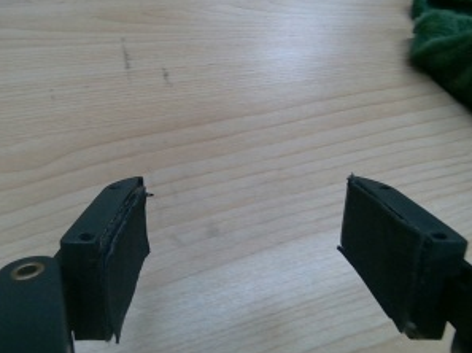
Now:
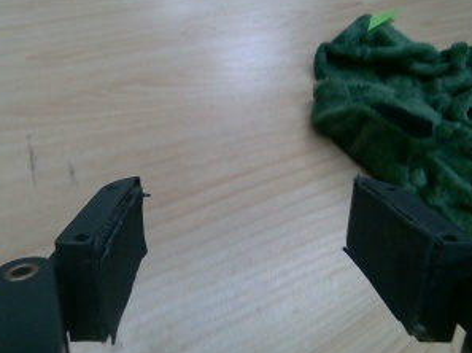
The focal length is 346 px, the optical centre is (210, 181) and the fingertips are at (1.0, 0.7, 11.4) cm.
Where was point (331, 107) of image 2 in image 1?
[438, 37]
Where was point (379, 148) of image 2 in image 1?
out of view
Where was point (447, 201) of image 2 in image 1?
out of view
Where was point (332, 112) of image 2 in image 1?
[442, 39]
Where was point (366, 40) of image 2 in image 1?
out of view
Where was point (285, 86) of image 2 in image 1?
[380, 23]
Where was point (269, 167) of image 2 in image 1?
[364, 94]
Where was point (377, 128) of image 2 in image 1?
out of view
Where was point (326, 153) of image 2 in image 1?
[424, 88]
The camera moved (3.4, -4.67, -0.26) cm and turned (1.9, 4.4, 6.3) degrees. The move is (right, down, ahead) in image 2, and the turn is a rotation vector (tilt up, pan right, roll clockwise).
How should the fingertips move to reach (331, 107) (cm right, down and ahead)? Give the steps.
In image 1: (438, 37)
Lens distortion: small
Corrected for the turn = (438, 37) rotated by (-1.9, -4.4, -6.3) degrees = (384, 35)
Disparity in y = 35 − 107 = -72 px
Pixels from centre = 35 − 181 = -146 px
Depth = (focal length × move down − pixels from centre × move ahead) / disparity = (346 × (-4.67) − (-146) × (-0.26)) / (-72) = (-1615.82 − 37.96) / (-72) = -1653.78 / (-72) = 23.0 cm
Right of the camera = (x − centre x) × depth / focal length = (331 − 210) × 23.0 / 346 = 8.0 cm
Down from the camera = (y − centre y) × depth / focal length = (107 − 181) × 23.0 / 346 = -4.9 cm
From the fingertips = (right, down, depth) − fingertips = (8.0, -4.9, 23.0) − (1.0, 0.7, 11.4) = (7.0, -5.6, 11.6) cm
Is that point where the fingertips would close? no
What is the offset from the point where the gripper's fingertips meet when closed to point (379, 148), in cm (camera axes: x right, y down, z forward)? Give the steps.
In image 1: out of view, so can't triangulate
Depth ≈ 21.0 cm
Right of the camera = (x − centre x) × depth / focal length = (379 − 210) × 21.0 / 346 = 10.3 cm
Down from the camera = (y − centre y) × depth / focal length = (148 − 181) × 21.0 / 346 = -2.0 cm
From the fingertips = (right, down, depth) − fingertips = (10.3, -2.0, 21.0) − (1.0, 0.7, 11.4) = (9.3, -2.7, 9.6) cm
Is that point where the fingertips would close? no
